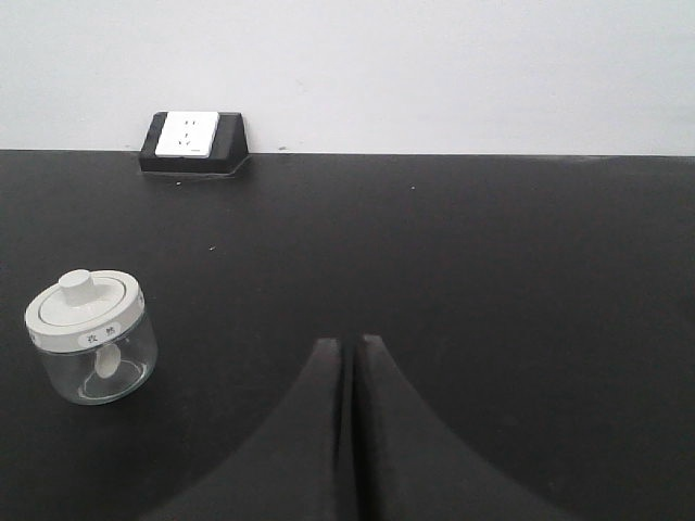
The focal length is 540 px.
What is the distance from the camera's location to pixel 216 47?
820 millimetres

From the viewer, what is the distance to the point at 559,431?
1.234ft

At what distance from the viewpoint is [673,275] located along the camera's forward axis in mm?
537

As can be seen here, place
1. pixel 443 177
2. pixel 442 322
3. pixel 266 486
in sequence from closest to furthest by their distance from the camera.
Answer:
pixel 266 486, pixel 442 322, pixel 443 177

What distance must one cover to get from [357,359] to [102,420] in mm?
358

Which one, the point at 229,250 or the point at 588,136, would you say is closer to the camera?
the point at 229,250

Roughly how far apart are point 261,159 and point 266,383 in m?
0.512

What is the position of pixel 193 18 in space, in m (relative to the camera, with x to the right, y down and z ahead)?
(-0.226, -0.333, 0.804)

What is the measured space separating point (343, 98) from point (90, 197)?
39.9 centimetres

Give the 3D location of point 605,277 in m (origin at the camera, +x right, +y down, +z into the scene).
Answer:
(0.258, 0.035, 0.538)

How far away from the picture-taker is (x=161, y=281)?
22.52 inches

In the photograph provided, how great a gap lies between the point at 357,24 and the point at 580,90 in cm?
33.3

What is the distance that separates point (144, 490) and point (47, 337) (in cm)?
12.4

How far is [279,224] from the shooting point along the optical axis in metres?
0.672

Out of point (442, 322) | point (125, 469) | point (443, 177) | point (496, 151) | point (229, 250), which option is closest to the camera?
point (125, 469)

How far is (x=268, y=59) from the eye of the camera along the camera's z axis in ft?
2.684

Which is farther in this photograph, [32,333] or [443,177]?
[443,177]

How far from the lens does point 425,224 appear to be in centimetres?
65.2

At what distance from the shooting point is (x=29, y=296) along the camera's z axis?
562 mm

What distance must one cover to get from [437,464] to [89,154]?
983 millimetres

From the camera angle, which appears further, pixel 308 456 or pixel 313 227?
pixel 313 227

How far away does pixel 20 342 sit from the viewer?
0.498 m

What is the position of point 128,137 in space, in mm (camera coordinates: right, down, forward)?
(-373, -180, 926)
